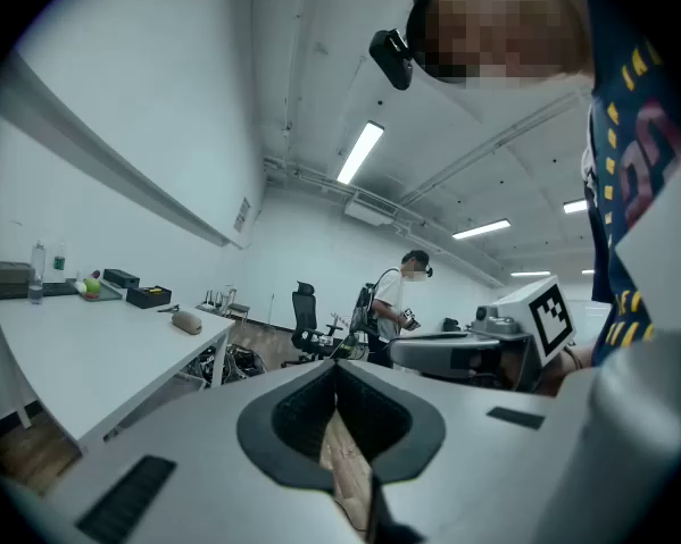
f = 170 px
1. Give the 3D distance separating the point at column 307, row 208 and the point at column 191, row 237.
2.41 metres.
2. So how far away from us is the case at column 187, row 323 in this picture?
0.58 metres.
